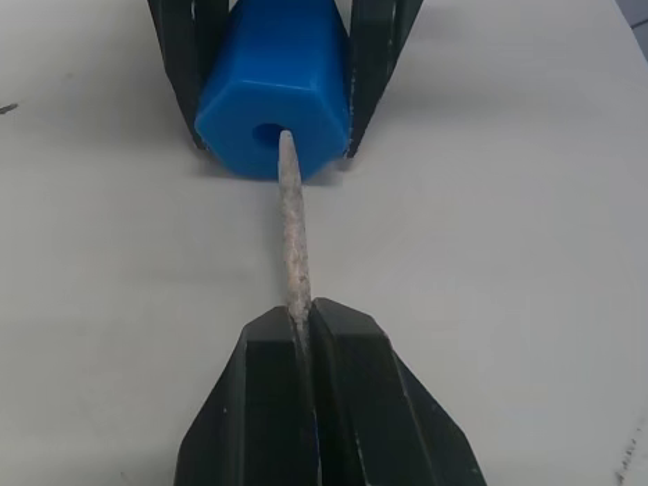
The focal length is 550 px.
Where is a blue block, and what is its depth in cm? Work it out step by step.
Pixel: (276, 77)
Edges: (211, 74), (346, 91)
Span in the image = √((346 − 211)² + (91 − 74)²) = 136 px
True span ≈ 2.7 cm
Distance from the camera = focal length × true span / span in the image = 550 × 2.7 / 136 = 10.9 cm
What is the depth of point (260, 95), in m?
0.101
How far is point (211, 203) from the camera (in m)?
0.123
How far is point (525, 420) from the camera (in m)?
0.100
